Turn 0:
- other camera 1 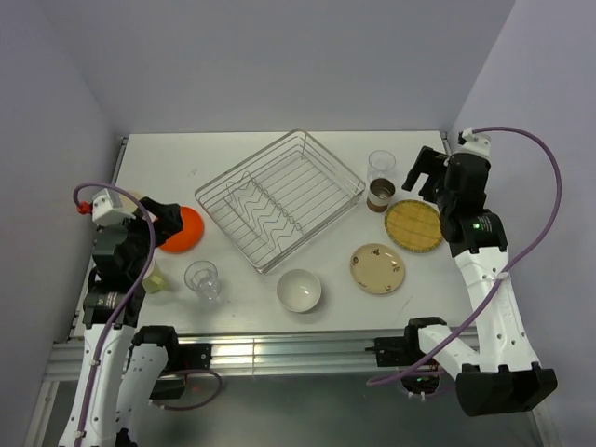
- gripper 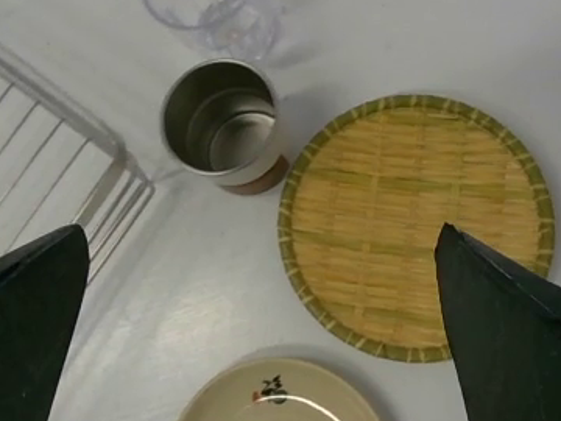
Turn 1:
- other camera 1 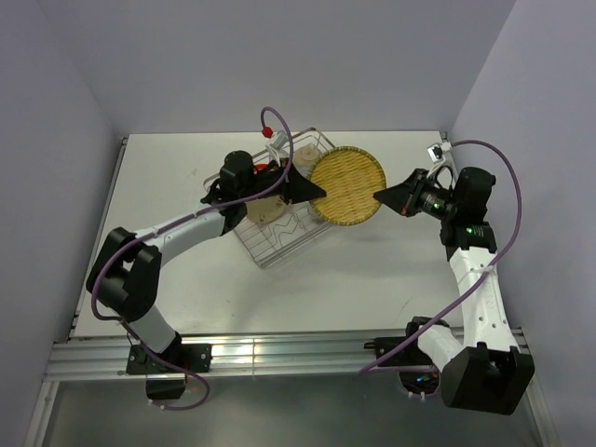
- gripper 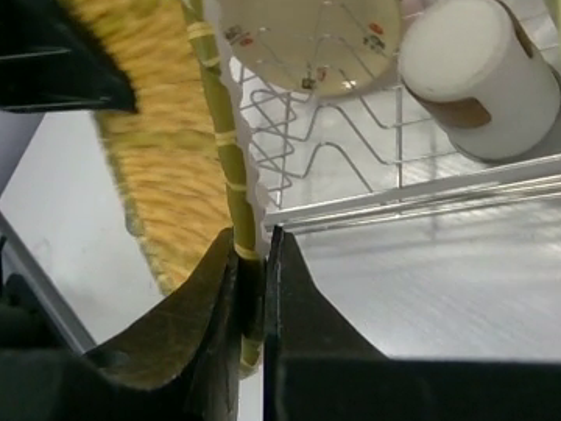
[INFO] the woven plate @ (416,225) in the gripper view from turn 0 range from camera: 42.1 cm
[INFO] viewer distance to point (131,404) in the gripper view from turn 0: 44.2 cm
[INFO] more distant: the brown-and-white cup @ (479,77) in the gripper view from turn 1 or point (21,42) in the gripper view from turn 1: the brown-and-white cup @ (479,77) in the gripper view from turn 1
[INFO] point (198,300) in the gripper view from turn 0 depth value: 44.6 cm
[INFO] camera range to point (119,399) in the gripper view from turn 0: 44.4 cm
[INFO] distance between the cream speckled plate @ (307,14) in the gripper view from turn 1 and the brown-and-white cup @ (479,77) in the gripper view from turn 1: 19.6 cm
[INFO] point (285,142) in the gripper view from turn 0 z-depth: 42.2 cm
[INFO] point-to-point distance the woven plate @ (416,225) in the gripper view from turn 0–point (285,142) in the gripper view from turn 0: 10.6 cm
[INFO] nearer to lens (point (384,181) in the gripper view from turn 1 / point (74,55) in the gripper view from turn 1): point (74,55) in the gripper view from turn 1
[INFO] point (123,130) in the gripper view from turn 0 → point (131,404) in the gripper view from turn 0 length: 20.5 cm
